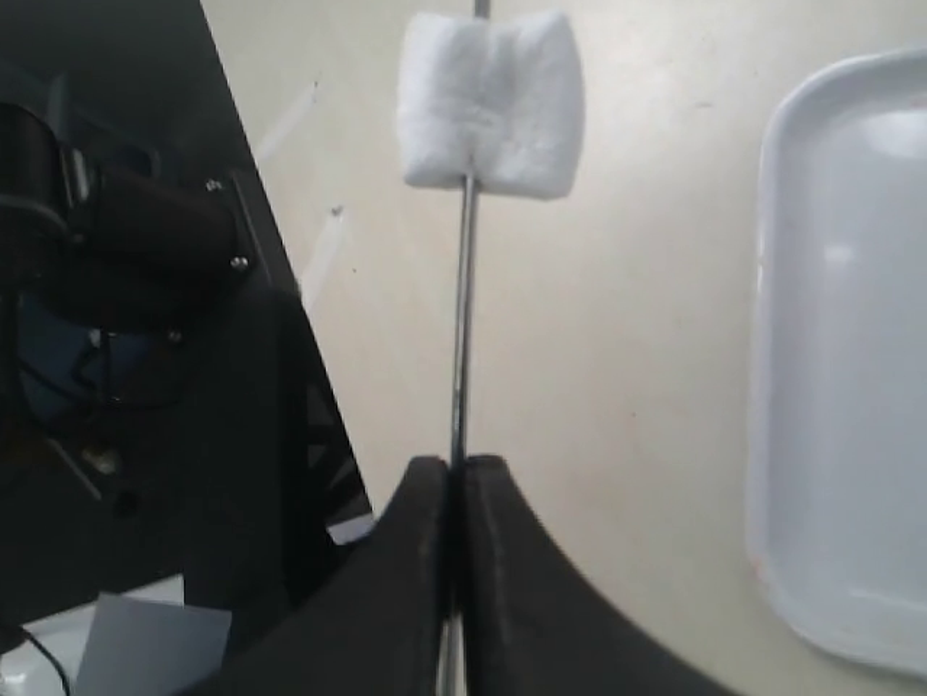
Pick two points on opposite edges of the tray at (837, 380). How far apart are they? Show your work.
Actual size ≈ 19.0 cm
Edges: (837, 64), (837, 653)
Apparent size = 653 − 64 = 589 px
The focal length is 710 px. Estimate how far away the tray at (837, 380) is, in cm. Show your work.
Distance = focal length × actual size ÷ apparent size = 710 × 19.0 ÷ 589 = 22.9 cm
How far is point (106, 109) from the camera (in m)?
1.727
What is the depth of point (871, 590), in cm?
21.2
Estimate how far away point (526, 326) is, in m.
0.316
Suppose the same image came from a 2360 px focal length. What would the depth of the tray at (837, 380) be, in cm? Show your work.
Distance = focal length × actual size ÷ apparent size = 2360 × 19.0 ÷ 589 = 76.1 cm
